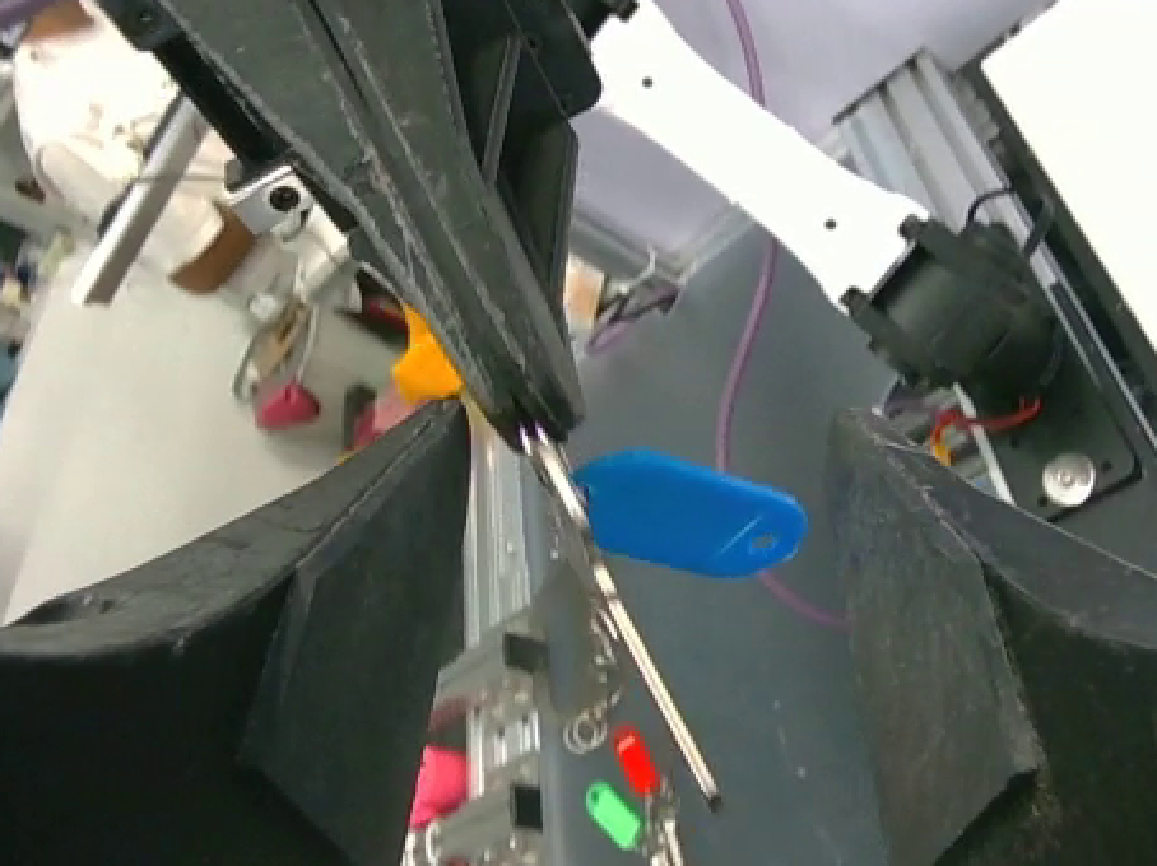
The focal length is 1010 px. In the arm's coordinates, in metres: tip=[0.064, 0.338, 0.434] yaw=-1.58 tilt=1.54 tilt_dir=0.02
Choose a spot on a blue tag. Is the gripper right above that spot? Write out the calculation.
Blue tag: pixel (674, 513)
Spot straight below the gripper: (645, 425)
Gap right in the image ≈ -0.003 m
Gap up in the image ≈ -0.010 m
Image right, in the arm's axes = (cos(yaw), sin(yaw)) = (cos(-1.58), sin(-1.58)) = (-0.009, -1.000)
Image up, in the arm's axes = (-sin(yaw), cos(yaw)) = (1.000, -0.009)
Move = gap right · image right + gap up · image up = -0.003 · (-0.009, -1.000) + (-0.010) · (1.000, -0.009) = (-0.010, 0.003) m
Target = tip + move = (0.064, 0.338) + (-0.010, 0.003) = (0.054, 0.341) m
Distance to move = √((-0.010)² + 0.003²) = 0.010 m
Lined up (within 0.02 m)? 0.010 < 0.02, so yes
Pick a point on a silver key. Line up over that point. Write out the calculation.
Silver key: pixel (577, 543)
Spot straight below the gripper: (645, 425)
Gap right in the image ≈ -0.008 m
Gap up in the image ≈ -0.018 m
Image right, in the arm's axes = (cos(yaw), sin(yaw)) = (cos(-1.58), sin(-1.58)) = (-0.009, -1.000)
Image up, in the arm's axes = (-sin(yaw), cos(yaw)) = (1.000, -0.009)
Move = gap right · image right + gap up · image up = -0.008 · (-0.009, -1.000) + (-0.018) · (1.000, -0.009) = (-0.018, 0.008) m
Target = tip + move = (0.064, 0.338) + (-0.018, 0.008) = (0.046, 0.346) m
Distance to move = √((-0.018)² + 0.008²) = 0.01970 m
Lined up to begin with (within 0.02 m)? 0.01970 < 0.02, so yes
